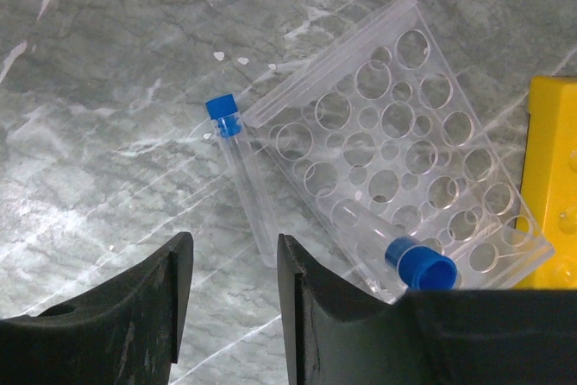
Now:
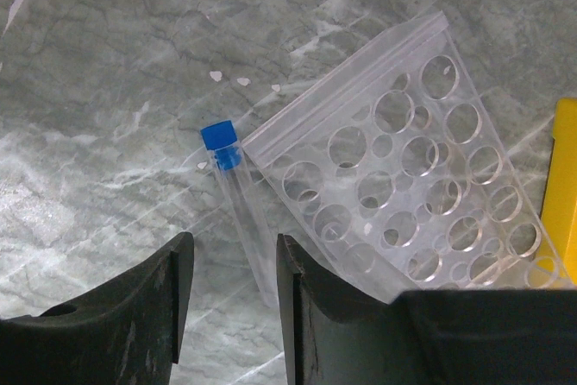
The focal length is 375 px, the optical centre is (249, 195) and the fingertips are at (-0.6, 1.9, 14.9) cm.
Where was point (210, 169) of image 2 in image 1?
[214, 139]
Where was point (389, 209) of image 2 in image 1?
[377, 176]
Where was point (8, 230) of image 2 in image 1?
[36, 193]
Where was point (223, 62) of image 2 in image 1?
[225, 44]
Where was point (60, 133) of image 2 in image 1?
[83, 106]
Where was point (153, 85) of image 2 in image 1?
[164, 64]
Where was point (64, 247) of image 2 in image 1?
[85, 209]
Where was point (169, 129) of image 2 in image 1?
[178, 103]
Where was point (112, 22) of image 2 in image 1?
[129, 9]
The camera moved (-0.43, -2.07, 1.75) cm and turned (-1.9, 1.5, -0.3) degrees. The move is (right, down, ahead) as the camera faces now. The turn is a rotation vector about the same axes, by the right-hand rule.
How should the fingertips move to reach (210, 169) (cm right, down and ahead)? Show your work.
Same point in image 1: (214, 139)
Lens distortion: small
Corrected for the turn = (214, 139) rotated by (1.9, -1.5, 0.3) degrees = (204, 126)
Shift in y = 126 - 169 = -43 px
Pixels from centre = 126 - 195 = -69 px
Depth = (focal length × move down - pixels from centre × move ahead) / shift = (375 × (-2.07) - (-69) × 1.75) / (-43) = (-776.25 - (-120.75)) / (-43) = -655.5 / (-43) = 15.2 cm
Right of the camera = (x - centre x) × depth / focal length = (210 - 249) × 15.2 / 375 = -1.6 cm
Down from the camera = (y - centre y) × depth / focal length = (169 - 195) × 15.2 / 375 = -1.1 cm
Offset = (right, down, depth) - fingertips = (-1.6, -1.1, 15.2) - (-0.6, 1.9, 14.9) = (-1.0, -3.0, 0.3) cm
Between the fingers? no
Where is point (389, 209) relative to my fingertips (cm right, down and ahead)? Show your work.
Same point in image 1: (377, 176)
Lens distortion: small
Corrected for the turn = (377, 176) rotated by (1.9, -1.5, 0.3) degrees = (367, 164)
Shift in y = 164 - 209 = -45 px
Pixels from centre = 164 - 195 = -31 px
Depth = (focal length × move down - pixels from centre × move ahead) / shift = (375 × (-2.07) - (-31) × 1.75) / (-45) = (-776.25 - (-54.25)) / (-45) = -722 / (-45) = 16.0 cm
Right of the camera = (x - centre x) × depth / focal length = (389 - 249) × 16.0 / 375 = 6.0 cm
Down from the camera = (y - centre y) × depth / focal length = (209 - 195) × 16.0 / 375 = 0.6 cm
Offset = (right, down, depth) - fingertips = (6.0, 0.6, 16.0) - (-0.6, 1.9, 14.9) = (6.6, -1.3, 1.1) cm
Between the fingers? no
